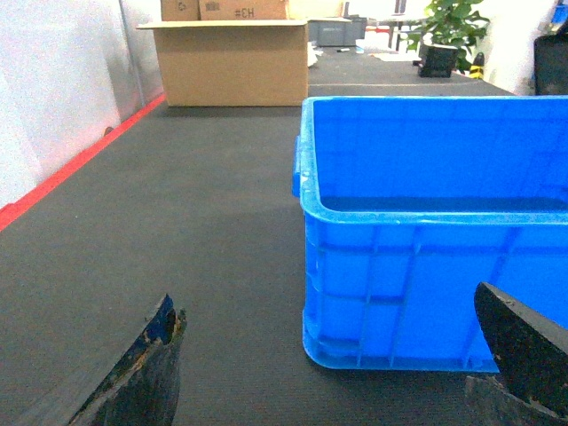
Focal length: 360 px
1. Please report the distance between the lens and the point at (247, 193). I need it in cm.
62.8 cm.
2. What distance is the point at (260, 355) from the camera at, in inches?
13.5 in.
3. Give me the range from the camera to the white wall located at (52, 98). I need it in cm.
76.5 cm.
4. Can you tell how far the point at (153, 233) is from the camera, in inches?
20.6 in.
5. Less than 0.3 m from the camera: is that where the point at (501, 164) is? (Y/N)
N.
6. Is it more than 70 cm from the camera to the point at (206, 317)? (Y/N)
N.
